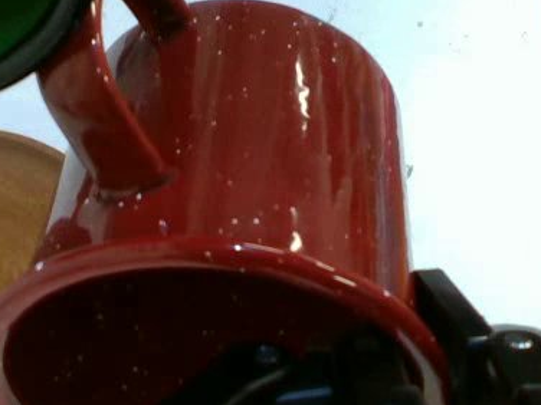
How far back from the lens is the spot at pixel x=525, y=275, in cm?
It's about 36 centimeters away.
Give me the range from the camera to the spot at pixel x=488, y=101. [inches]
Close to 16 inches.
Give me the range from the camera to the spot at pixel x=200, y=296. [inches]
The spot at pixel x=200, y=296 sits about 8 inches away.
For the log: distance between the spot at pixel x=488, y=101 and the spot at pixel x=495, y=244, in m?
~0.07 meters
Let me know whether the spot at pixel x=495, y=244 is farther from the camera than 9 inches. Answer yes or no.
yes
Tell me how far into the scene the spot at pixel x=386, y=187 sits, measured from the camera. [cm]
17 centimeters from the camera.
